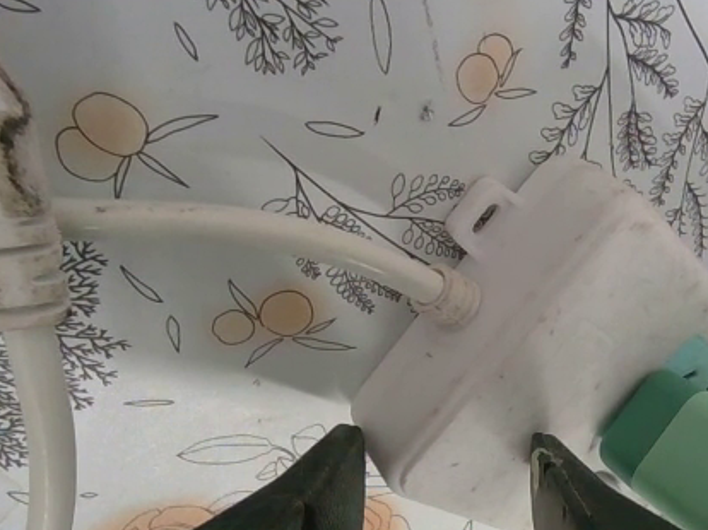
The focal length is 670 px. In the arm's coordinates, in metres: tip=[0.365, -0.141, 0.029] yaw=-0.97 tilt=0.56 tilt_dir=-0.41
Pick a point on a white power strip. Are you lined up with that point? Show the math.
White power strip: at (595, 296)
Spot straight below the gripper: (445, 443)
Offset right in the picture ≈ 0.026 m
Offset up in the picture ≈ 0.037 m
Picture right, in the arm's axes = (cos(yaw), sin(yaw)) = (cos(-0.97), sin(-0.97)) = (0.565, -0.825)
Picture up, in the arm's axes = (-sin(yaw), cos(yaw)) = (0.825, 0.565)
Move = offset right · picture right + offset up · picture up = 0.026 · (0.565, -0.825) + 0.037 · (0.825, 0.565) = (0.045, -0.001) m
Target = tip + move = (0.365, -0.141) + (0.045, -0.001) = (0.410, -0.142) m
Distance to move = √(0.045² + (-0.001)²) = 0.045 m
Lined up (within 0.02 m)? 0.045 ≥ 0.02, so no
